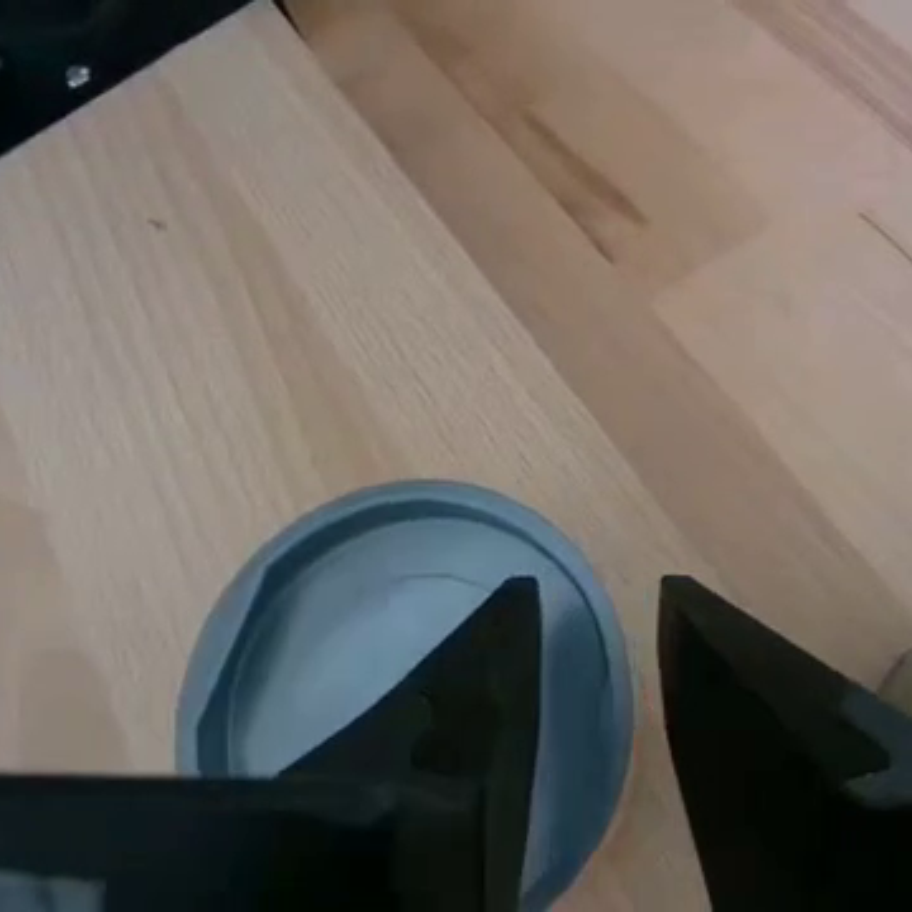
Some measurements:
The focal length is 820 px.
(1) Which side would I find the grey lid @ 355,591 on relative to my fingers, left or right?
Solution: left
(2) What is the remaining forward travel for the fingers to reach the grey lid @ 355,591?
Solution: 17 millimeters
